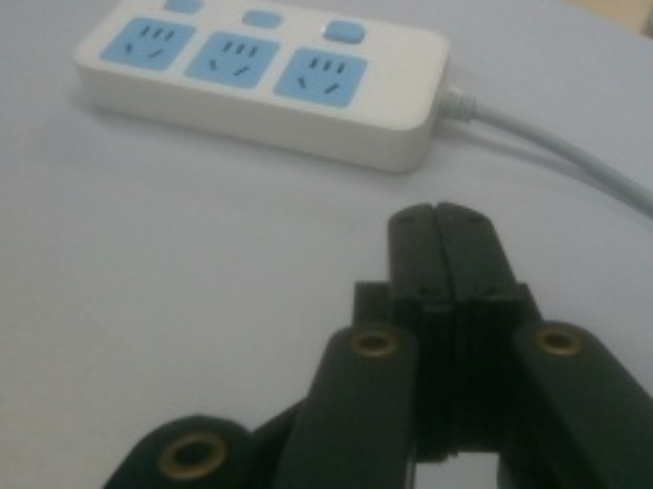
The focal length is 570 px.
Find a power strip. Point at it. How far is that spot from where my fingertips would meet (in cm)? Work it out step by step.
Where the fingertips would meet: pixel (428, 246), depth: about 11.2 cm
Power strip: pixel (264, 79), depth: about 24.9 cm
Forward = object depth - fingertip depth = 24.9 - 11.2 = 13.7 cm
Right of the fingertips: about -6.2 cm
Down from the fingertips: about -6.6 cm
Distance = sqrt(forward^2 + right^2 + down^2) = sqrt(13.7^2 + (-6.2)^2 + (-6.6)^2) = 16.4 cm
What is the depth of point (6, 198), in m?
0.243
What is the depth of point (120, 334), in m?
0.208
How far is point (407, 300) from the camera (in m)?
0.085
